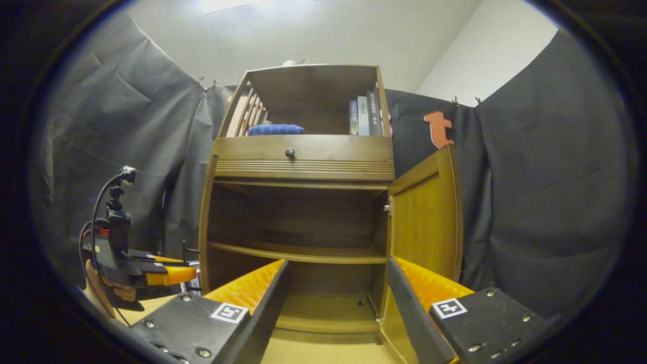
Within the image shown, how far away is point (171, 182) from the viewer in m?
0.746

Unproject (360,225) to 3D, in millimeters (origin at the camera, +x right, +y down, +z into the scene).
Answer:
(157, 211, 797)

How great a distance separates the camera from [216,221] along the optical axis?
541mm

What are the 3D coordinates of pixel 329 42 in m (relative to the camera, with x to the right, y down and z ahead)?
(0.028, -1.725, 1.627)

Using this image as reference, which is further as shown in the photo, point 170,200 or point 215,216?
point 170,200

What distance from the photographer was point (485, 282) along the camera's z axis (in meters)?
0.661

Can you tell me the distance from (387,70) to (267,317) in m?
2.670

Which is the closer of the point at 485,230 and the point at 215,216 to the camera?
the point at 215,216

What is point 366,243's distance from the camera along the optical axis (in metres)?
0.782

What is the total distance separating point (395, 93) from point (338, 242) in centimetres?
104.1

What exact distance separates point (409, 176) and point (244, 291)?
1.201ft

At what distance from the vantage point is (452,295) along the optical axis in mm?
75

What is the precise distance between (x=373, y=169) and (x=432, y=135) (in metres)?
0.724

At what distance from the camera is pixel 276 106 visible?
37.81 inches

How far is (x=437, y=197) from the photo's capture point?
0.832 ft

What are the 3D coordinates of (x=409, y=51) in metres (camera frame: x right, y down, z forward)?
(0.963, -1.719, 1.628)

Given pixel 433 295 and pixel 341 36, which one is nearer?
pixel 433 295

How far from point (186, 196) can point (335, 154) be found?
796 millimetres

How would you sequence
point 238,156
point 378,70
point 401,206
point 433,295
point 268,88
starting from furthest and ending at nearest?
point 268,88, point 378,70, point 238,156, point 401,206, point 433,295

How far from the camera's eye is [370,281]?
729 millimetres

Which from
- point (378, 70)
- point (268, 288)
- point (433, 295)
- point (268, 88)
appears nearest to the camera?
point (433, 295)

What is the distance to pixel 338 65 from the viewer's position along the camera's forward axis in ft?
2.191

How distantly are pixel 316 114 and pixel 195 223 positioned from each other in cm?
90.4
